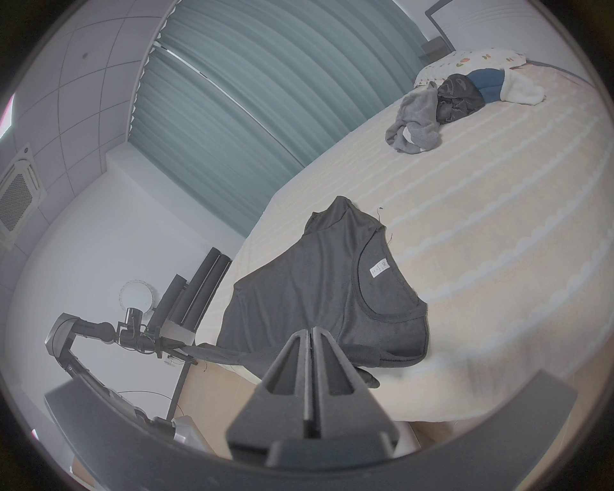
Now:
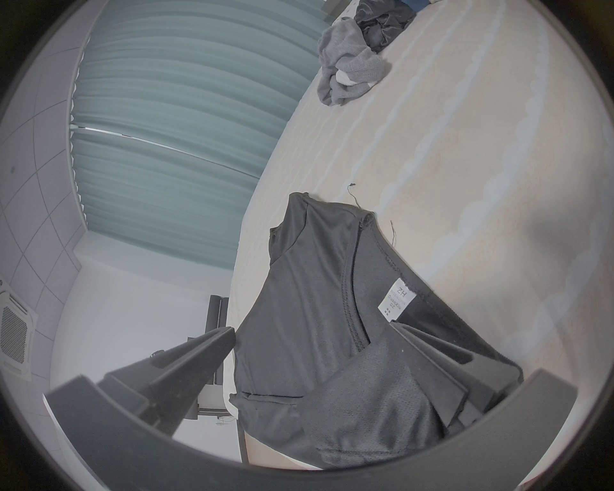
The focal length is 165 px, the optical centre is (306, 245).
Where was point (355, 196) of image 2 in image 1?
[379, 215]
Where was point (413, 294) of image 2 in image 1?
[388, 266]
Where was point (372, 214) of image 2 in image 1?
[384, 227]
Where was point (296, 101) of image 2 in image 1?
[365, 118]
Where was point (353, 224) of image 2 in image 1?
[372, 228]
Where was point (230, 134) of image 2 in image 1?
[296, 118]
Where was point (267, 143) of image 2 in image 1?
[324, 140]
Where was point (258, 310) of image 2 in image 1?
[276, 264]
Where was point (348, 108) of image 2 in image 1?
[401, 157]
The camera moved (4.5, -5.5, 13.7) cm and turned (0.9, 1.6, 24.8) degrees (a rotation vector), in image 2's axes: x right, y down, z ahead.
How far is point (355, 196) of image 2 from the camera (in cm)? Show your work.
Same point in image 1: (379, 215)
Lens distortion: small
Corrected for the turn = (379, 215) rotated by (-0.9, -1.6, -24.8) degrees = (355, 191)
Parallax in y = 191 - 196 = -5 px, too small to triangulate
Depth by eye ≈ 19.5 cm
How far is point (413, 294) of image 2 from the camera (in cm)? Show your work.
Same point in image 1: (388, 266)
Lens distortion: too large to triangulate
Depth by eye ≈ 10.5 cm
